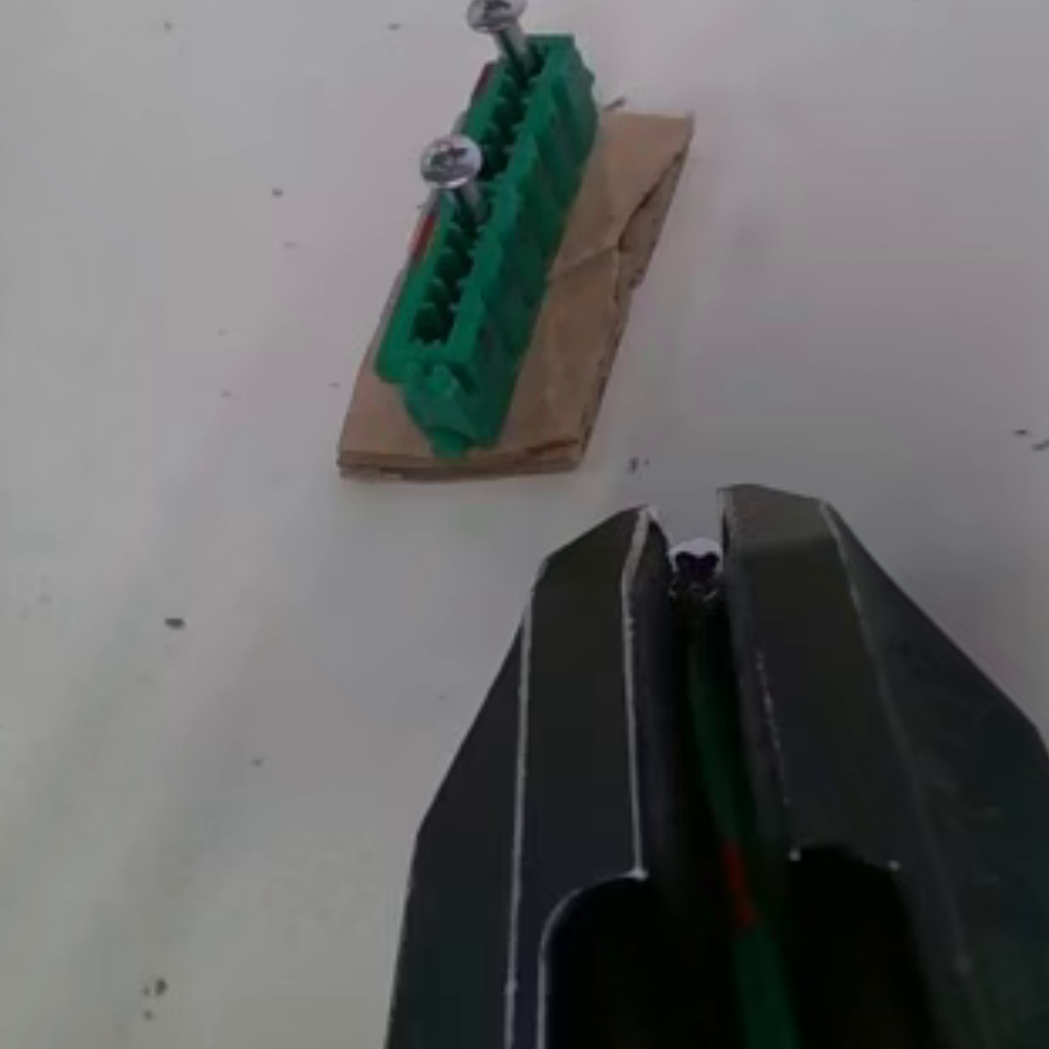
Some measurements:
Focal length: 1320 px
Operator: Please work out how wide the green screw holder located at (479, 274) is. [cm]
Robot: 1.3 cm
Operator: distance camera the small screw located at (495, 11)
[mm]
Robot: 136 mm
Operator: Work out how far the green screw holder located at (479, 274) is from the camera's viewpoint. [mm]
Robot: 127 mm
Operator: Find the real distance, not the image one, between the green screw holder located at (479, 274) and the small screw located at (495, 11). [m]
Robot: 0.030 m
